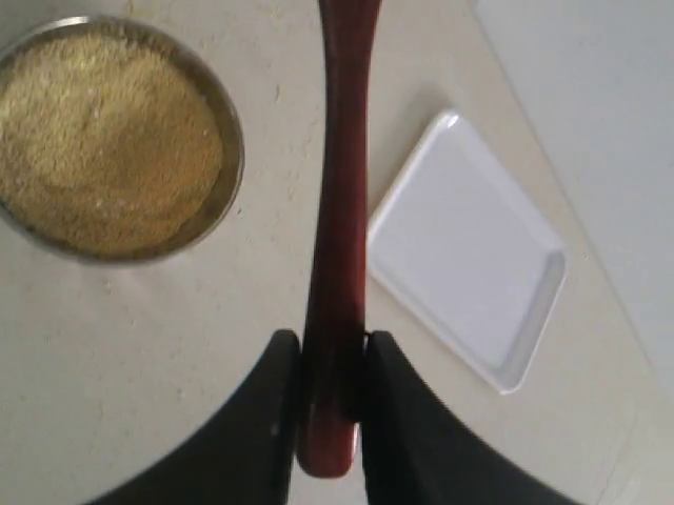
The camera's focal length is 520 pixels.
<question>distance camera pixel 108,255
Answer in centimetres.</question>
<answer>28.8 cm</answer>
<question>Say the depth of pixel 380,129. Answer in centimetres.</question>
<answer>46.7 cm</answer>
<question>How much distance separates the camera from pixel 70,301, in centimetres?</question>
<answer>31.9 cm</answer>
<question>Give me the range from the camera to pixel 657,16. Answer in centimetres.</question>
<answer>43.9 cm</answer>
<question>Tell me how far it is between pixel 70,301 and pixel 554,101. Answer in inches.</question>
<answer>19.5 in</answer>
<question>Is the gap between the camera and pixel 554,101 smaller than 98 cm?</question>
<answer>Yes</answer>
